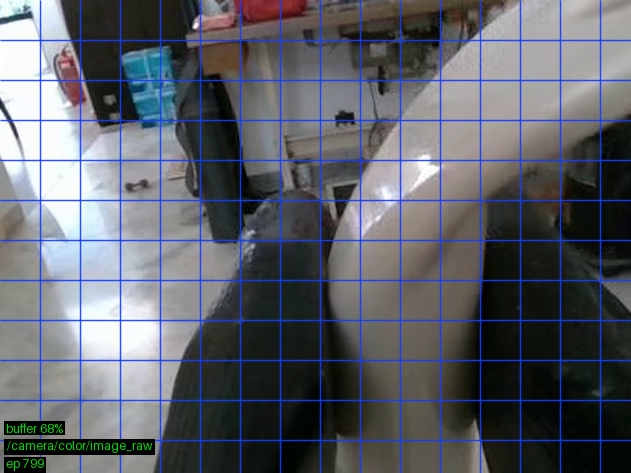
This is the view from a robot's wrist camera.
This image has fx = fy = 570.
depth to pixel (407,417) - 74 mm
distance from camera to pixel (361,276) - 65 mm
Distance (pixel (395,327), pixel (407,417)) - 15 mm
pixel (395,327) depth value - 66 mm
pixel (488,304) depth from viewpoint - 66 mm
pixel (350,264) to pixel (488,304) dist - 17 mm
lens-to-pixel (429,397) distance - 72 mm
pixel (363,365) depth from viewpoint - 71 mm
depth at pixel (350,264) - 66 mm
